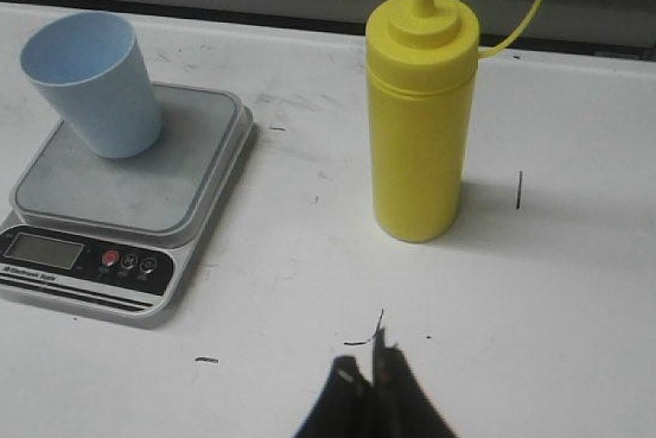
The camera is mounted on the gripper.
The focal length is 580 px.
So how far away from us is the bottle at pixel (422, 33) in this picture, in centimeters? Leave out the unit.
29.4

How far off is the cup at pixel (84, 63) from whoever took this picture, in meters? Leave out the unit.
0.419

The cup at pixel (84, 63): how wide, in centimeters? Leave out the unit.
6.8

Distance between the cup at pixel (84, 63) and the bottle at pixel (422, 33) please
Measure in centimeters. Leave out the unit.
26.0

